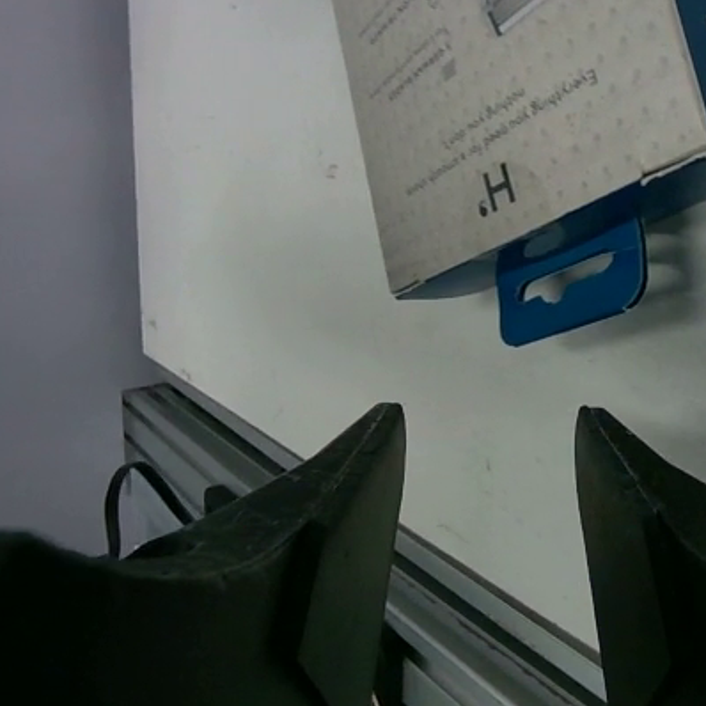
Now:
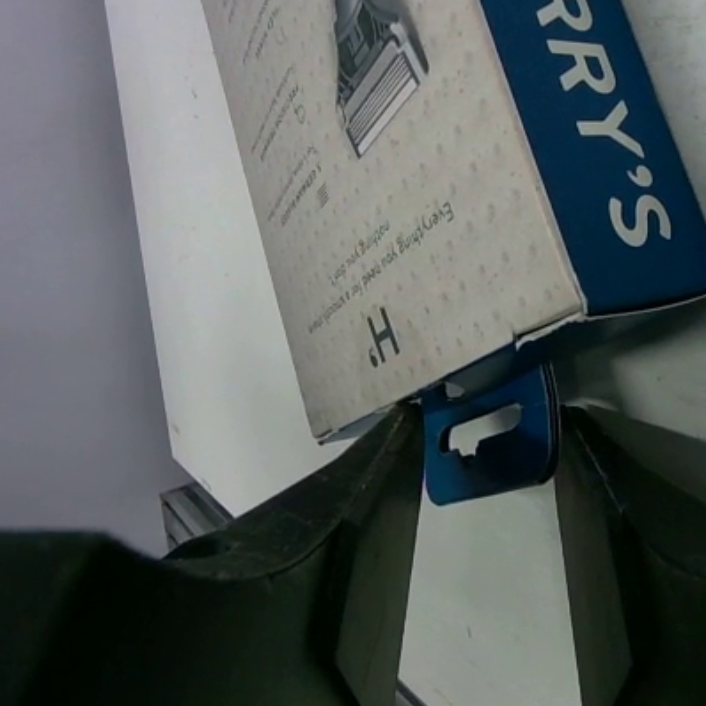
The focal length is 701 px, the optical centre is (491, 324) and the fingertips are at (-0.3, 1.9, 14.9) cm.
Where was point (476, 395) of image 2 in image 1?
[564, 249]
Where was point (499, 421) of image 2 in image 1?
[587, 267]
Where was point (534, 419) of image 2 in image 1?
[626, 260]
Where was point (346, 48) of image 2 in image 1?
out of view
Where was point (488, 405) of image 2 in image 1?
[576, 256]
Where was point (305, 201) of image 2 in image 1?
[426, 76]
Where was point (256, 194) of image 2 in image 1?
[356, 75]
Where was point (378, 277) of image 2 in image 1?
[503, 137]
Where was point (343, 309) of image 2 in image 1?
[455, 169]
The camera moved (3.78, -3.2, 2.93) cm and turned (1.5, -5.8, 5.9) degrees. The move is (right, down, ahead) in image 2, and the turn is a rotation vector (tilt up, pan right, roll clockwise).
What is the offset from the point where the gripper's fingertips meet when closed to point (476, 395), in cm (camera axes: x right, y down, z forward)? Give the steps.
In image 1: (564, 249)
Lens distortion: small
With the camera's turn undone = (564, 249) rotated by (-1.5, 5.8, -5.9) degrees = (629, 256)
Parallax in x = 629 - 476 = 153 px
Pixels from centre = 629 - 491 = 138 px
Depth = (focal length * move right - pixels from centre * move ahead) / parallax = (701 * 3.78 - 138 * 2.93) / 153 = (2649.78 - 404.34) / 153 = 2245.44 / 153 = 14.7 cm
Right of the camera = (x - centre x) * depth / focal length = (476 - 491) * 14.7 / 701 = -0.3 cm
Down from the camera = (y - centre y) * depth / focal length = (395 - 324) * 14.7 / 701 = 1.5 cm
Offset = (right, down, depth) - fingertips = (-0.3, 1.5, 14.7) - (-0.3, 1.9, 14.9) = (0.0, -0.4, -0.2) cm
Would closing now pinch that exact spot? yes
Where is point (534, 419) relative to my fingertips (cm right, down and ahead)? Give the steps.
In image 1: (626, 260)
Lens distortion: small
With the camera's turn undone = (626, 260) rotated by (-1.5, 5.8, -5.9) degrees = (694, 260)
Parallax in x = 694 - 534 = 160 px
Pixels from centre = 694 - 491 = 203 px
Depth = (focal length * move right - pixels from centre * move ahead) / parallax = (701 * 3.78 - 203 * 2.93) / 160 = (2649.78 - 594.79) / 160 = 2054.99 / 160 = 12.8 cm
Right of the camera = (x - centre x) * depth / focal length = (534 - 491) * 12.8 / 701 = 0.8 cm
Down from the camera = (y - centre y) * depth / focal length = (419 - 324) * 12.8 / 701 = 1.7 cm
Offset = (right, down, depth) - fingertips = (0.8, 1.7, 12.8) - (-0.3, 1.9, 14.9) = (1.1, -0.2, -2.1) cm
Would closing now pinch that exact spot? maybe
